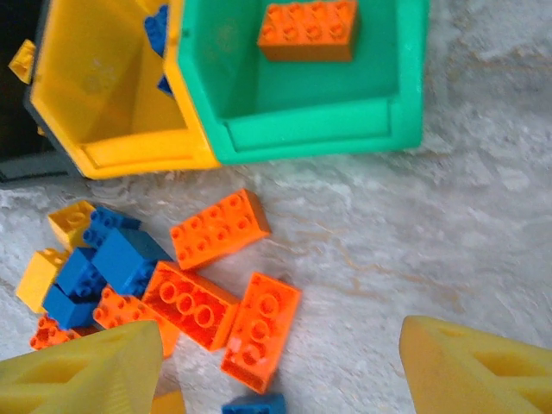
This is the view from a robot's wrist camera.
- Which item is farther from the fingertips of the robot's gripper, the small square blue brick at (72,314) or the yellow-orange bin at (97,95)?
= yellow-orange bin
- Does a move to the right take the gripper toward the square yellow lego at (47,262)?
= No
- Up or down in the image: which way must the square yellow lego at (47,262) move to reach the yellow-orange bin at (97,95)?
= up
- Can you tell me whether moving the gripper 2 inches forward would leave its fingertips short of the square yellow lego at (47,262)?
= Yes
